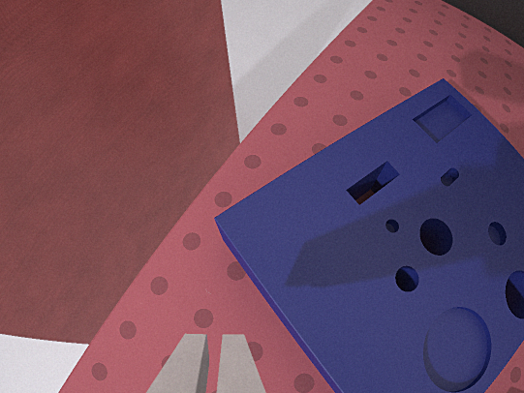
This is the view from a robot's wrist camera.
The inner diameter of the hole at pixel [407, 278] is 13 millimetres.
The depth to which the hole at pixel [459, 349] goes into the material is 4 millimetres.
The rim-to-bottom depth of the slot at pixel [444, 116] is 6 millimetres.
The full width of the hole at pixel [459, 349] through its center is 42 millimetres.
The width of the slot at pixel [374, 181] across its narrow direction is 10 millimetres.
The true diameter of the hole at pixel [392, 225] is 7 millimetres.
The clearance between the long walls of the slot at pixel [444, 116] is 21 millimetres.
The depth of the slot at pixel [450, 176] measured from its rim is 8 millimetres.
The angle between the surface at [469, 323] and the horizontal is 0°.
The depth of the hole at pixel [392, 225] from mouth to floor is 6 millimetres.
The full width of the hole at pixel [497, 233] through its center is 14 millimetres.
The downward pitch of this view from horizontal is 63°.
